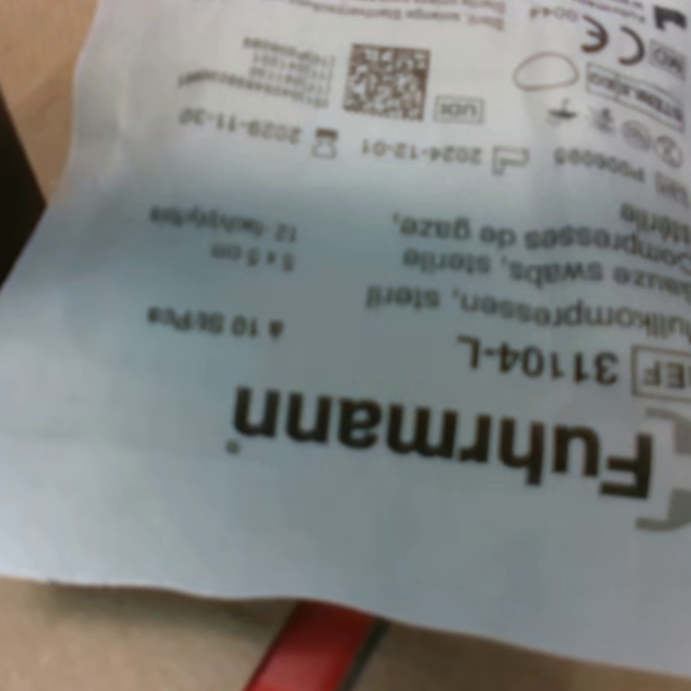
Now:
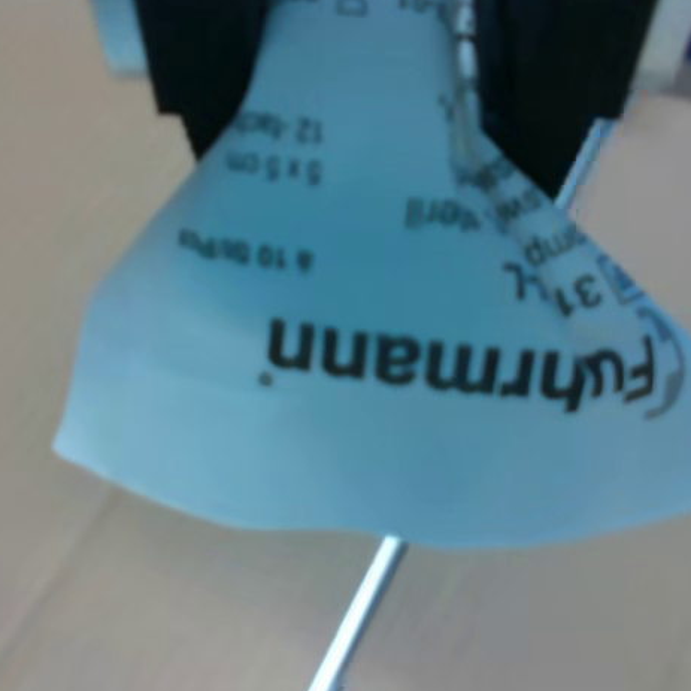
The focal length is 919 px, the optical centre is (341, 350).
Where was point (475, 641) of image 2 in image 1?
out of view
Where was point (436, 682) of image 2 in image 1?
out of view
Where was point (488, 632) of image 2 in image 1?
out of view
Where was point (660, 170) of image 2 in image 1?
out of view
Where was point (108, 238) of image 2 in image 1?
out of view
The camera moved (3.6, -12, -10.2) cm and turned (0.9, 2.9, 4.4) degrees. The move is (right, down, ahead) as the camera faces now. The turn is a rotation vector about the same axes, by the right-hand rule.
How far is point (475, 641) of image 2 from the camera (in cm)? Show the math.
In image 1: out of view, so can't triangulate
Depth: about 24.2 cm
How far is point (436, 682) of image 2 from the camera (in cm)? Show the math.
In image 1: out of view, so can't triangulate
Depth: about 23.5 cm
